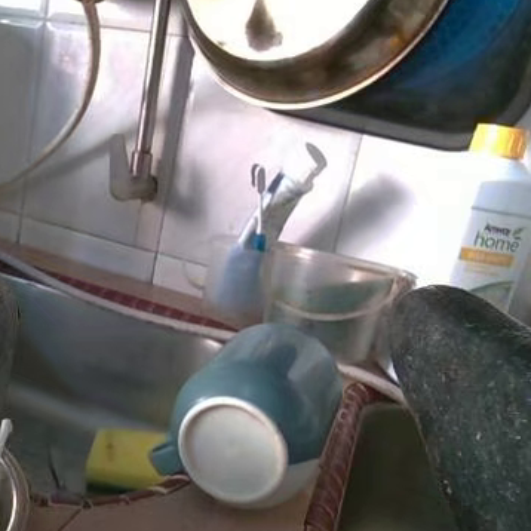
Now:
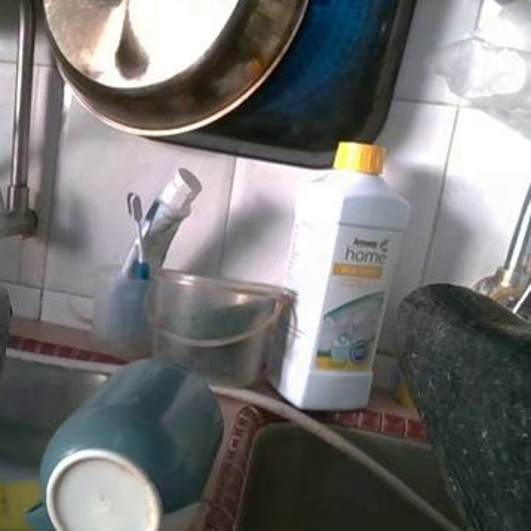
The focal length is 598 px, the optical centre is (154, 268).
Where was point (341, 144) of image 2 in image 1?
[480, 126]
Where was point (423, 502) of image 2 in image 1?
out of view
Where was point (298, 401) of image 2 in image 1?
hidden
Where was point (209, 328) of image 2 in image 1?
[324, 302]
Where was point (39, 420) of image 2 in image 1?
[146, 376]
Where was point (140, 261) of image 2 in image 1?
[257, 232]
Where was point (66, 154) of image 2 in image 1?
[190, 124]
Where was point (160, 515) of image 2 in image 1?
[286, 464]
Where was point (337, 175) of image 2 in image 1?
[473, 158]
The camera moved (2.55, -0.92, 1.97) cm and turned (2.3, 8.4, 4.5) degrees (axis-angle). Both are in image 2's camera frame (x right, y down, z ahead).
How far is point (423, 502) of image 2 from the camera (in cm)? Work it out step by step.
Same point in image 1: out of view, so can't triangulate
Depth by eye ≈ 49.2 cm
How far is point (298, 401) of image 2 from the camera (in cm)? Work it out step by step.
Same point in image 1: hidden, so can't triangulate
Depth by eye ≈ 50.5 cm
